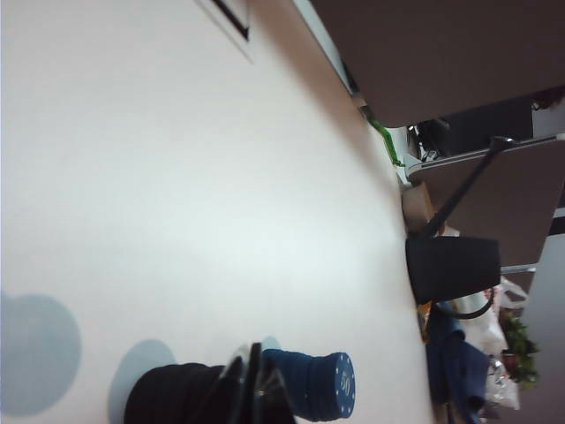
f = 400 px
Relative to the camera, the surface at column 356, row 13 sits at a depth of 48.1 cm.
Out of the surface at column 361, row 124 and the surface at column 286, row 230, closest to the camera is the surface at column 286, row 230.
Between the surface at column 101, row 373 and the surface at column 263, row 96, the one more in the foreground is the surface at column 101, row 373.
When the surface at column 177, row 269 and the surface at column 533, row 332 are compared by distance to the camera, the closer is the surface at column 177, row 269.
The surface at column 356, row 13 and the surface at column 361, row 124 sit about 22.7 cm from each other.
